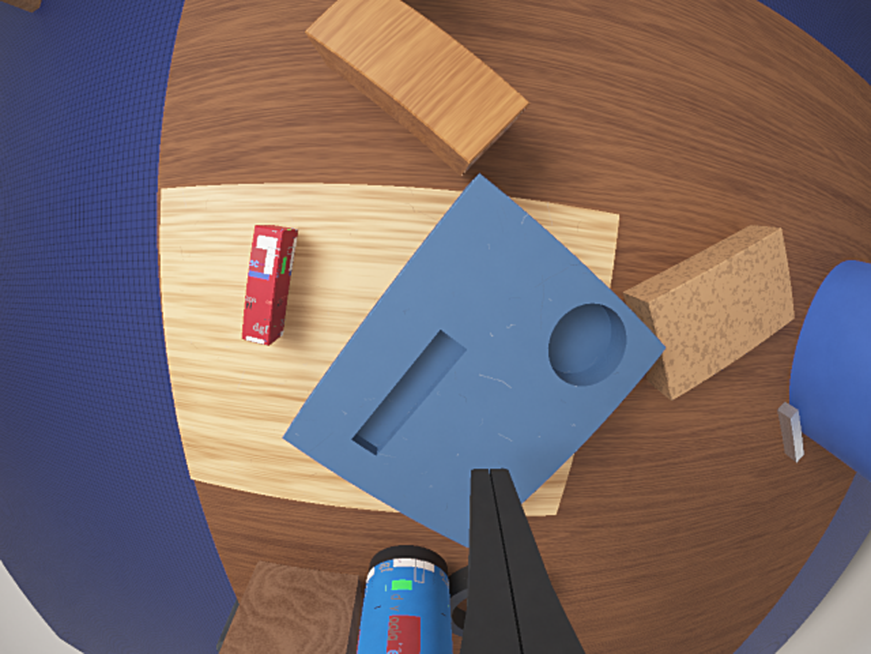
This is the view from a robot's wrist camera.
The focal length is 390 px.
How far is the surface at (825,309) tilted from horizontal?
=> About 90°
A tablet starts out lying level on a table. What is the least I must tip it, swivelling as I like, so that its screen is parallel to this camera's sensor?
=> About 15°
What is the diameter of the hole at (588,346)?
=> About 4.2cm
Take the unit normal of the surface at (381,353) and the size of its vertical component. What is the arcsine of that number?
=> About 90°
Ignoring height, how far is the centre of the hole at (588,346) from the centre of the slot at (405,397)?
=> About 9.1cm
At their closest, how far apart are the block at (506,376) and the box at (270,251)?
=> About 3.4cm
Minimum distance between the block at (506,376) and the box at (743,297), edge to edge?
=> About 0.5cm
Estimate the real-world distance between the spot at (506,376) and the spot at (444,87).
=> About 13.4cm
